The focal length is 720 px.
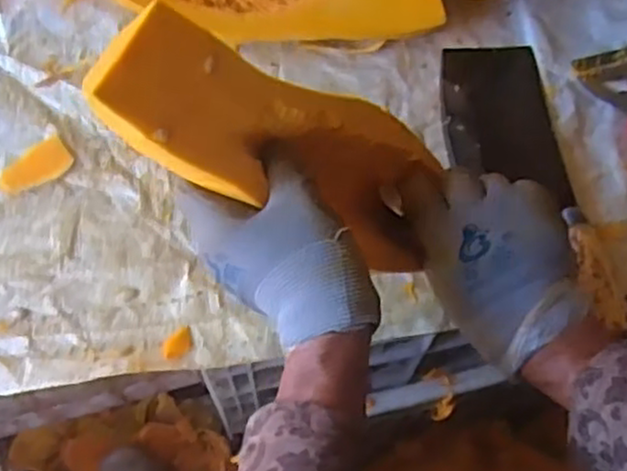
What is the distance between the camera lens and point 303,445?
0.350 meters

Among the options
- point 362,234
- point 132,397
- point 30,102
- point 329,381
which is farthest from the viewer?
point 132,397

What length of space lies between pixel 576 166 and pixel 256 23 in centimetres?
29.0

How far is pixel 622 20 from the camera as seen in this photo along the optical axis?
67.4cm

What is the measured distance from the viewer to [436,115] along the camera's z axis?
613 mm

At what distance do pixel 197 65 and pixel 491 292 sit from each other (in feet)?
0.729

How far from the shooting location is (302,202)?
0.391 meters

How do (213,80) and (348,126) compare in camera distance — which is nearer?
(213,80)

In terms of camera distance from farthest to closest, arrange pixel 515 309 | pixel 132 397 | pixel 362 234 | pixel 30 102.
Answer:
1. pixel 132 397
2. pixel 30 102
3. pixel 362 234
4. pixel 515 309

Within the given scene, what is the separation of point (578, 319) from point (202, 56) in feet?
0.885

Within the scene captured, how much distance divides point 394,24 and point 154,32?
0.310 meters

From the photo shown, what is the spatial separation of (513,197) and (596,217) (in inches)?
5.79

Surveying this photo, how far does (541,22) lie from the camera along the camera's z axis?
67.1 centimetres

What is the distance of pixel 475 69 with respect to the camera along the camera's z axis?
0.641 metres

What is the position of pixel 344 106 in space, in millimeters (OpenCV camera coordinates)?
(20, -82, 460)

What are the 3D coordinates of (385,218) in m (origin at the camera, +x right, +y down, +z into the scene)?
(0.050, -0.012, 0.503)

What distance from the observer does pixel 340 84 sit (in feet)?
2.031

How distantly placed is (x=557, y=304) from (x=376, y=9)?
1.005 feet

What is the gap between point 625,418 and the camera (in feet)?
1.320

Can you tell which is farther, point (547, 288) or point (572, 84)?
point (572, 84)

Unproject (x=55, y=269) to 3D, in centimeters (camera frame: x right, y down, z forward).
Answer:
(-19.6, 2.6, 54.1)

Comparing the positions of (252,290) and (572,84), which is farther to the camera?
(572,84)

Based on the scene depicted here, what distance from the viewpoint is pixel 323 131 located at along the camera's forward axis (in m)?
0.447
